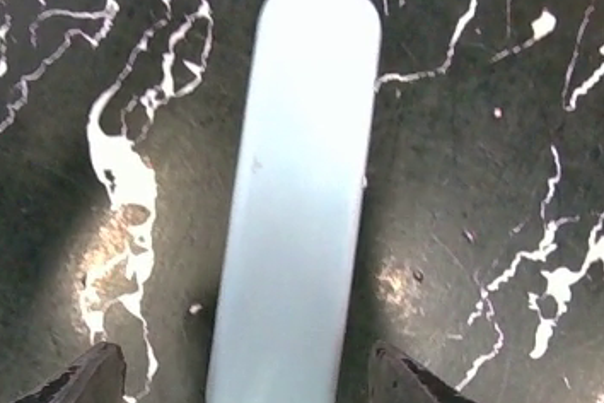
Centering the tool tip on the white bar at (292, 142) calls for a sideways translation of 10 millimeters right.
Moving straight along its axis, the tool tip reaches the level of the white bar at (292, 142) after 31 millimeters.
